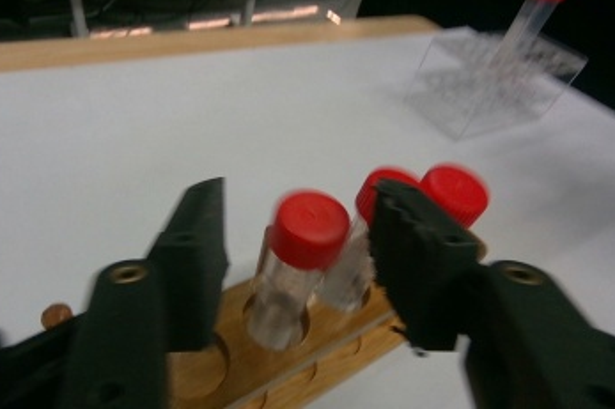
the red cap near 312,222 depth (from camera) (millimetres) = 92
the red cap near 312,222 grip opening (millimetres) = 17
